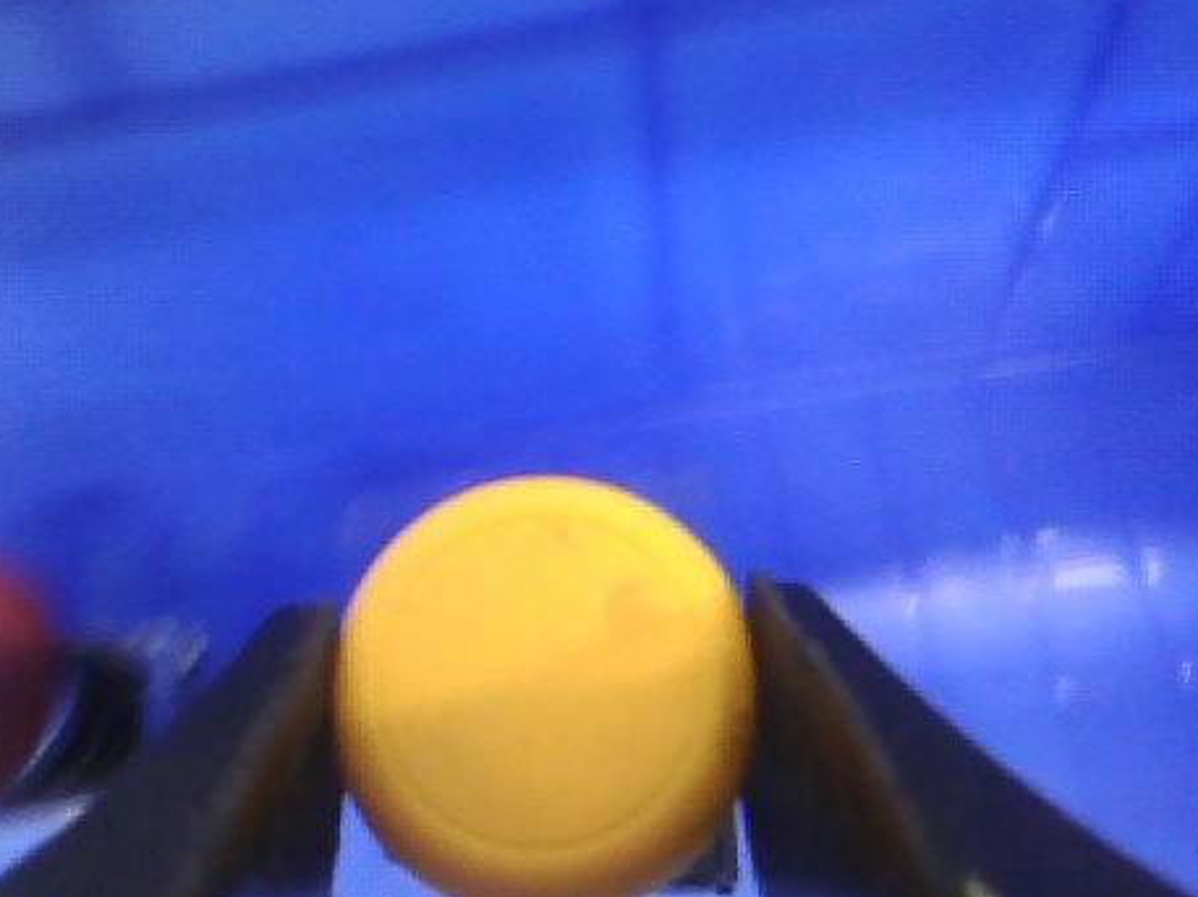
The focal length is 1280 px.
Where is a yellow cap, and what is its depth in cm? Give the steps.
Position in the image: (545, 676)
Edges: (336, 696), (752, 696)
Span in pixels = 752 - 336 = 416 px
Real span ≈ 3.5 cm
Depth = focal length × real span / span in pixels = 1280 × 3.5 / 416 = 10.8 cm
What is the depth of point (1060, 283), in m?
0.22
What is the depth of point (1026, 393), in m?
0.25
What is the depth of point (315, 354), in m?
0.21
